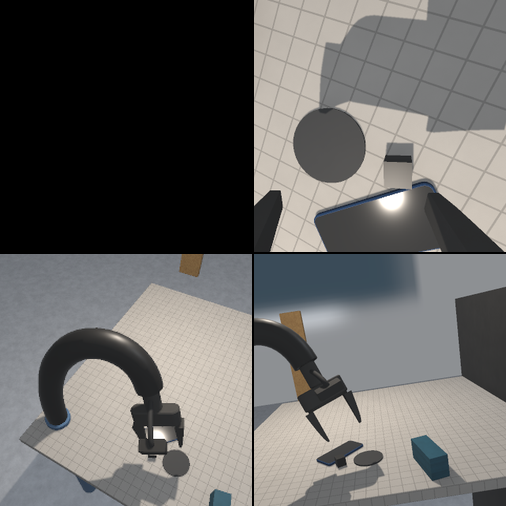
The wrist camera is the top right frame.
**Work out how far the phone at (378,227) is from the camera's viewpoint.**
238 millimeters

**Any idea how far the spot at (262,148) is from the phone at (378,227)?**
172 millimeters

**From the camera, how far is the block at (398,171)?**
210 millimeters

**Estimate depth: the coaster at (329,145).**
237 millimeters

